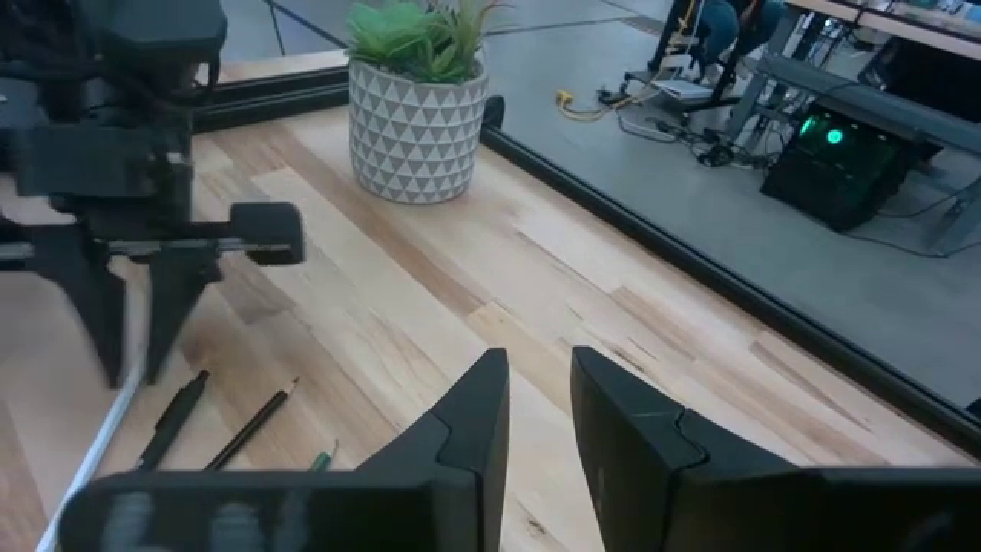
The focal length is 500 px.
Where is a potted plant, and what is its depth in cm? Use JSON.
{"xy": [417, 69], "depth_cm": 44.1}
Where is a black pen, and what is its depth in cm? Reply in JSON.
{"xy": [175, 416], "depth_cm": 29.4}
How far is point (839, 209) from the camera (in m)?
2.454
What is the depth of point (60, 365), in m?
0.313
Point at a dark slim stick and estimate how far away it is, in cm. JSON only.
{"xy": [267, 411], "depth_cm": 31.0}
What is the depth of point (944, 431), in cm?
39.4
